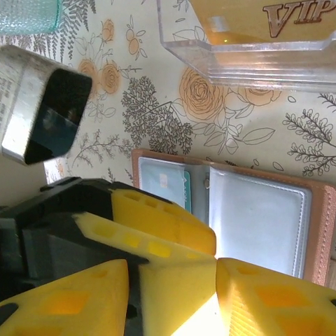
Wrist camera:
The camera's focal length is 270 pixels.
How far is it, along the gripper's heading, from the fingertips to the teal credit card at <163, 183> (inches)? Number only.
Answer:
4.5
